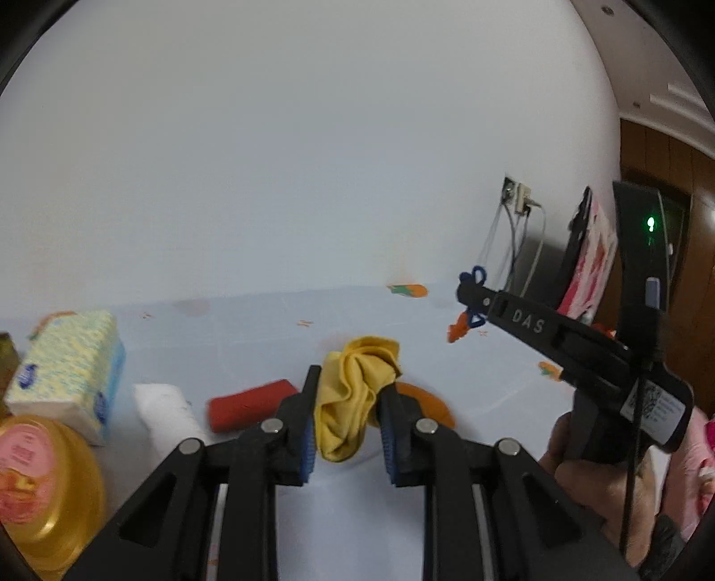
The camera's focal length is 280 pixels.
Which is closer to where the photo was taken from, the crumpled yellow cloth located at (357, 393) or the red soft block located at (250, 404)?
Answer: the crumpled yellow cloth
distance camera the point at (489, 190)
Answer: 55.0 cm
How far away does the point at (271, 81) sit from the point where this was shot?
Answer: 25.1 cm
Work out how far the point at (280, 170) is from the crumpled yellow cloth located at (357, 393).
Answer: 32.7 cm
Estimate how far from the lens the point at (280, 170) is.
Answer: 32.5 cm
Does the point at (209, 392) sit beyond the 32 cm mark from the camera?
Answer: no
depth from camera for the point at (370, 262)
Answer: 47.7 cm
